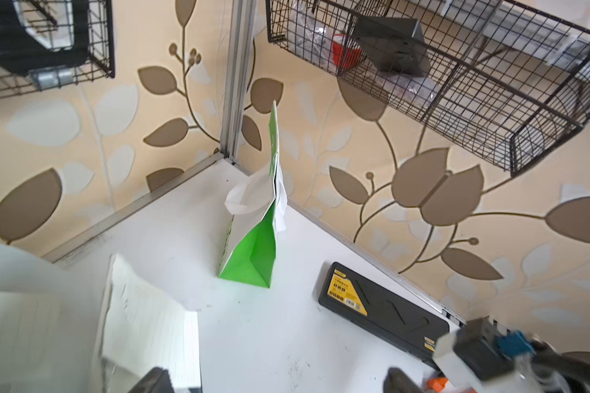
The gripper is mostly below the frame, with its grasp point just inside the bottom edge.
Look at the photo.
Where does the pale receipt at x=151, y=329 sit laterally compared with the fingertips, in centimeters? Return JSON. Use signs: + is right.
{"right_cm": -10.2}
Ignoring left-right and up-down, how far ahead of the fingers along the gripper's pointing direction is the pale receipt at x=151, y=329, in centimeters? Return JSON.
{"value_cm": 9.8}
